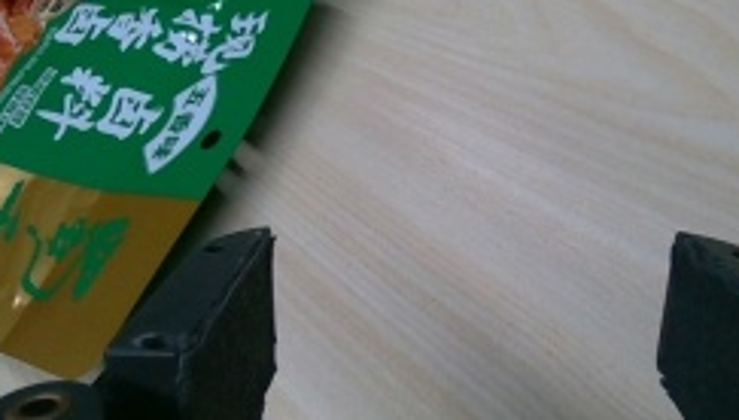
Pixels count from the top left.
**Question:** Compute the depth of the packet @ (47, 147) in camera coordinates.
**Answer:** Approximately 0.244 m.

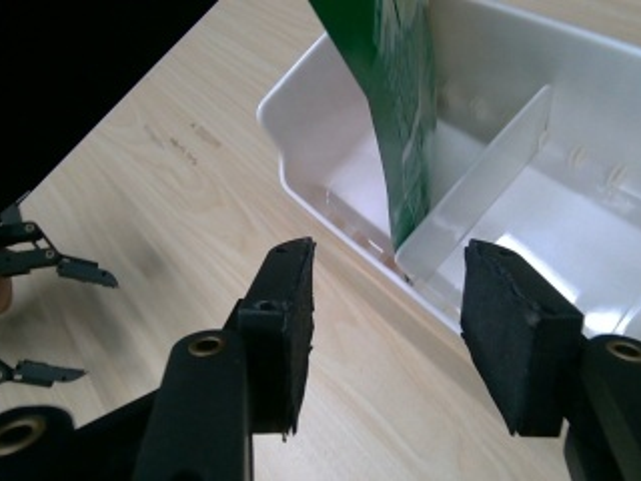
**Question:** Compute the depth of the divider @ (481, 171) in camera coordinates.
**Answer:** Approximately 0.231 m.

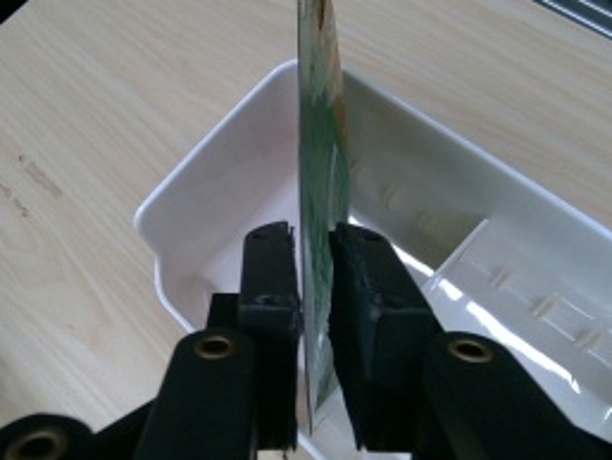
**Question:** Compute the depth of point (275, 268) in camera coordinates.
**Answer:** Approximately 0.087 m.

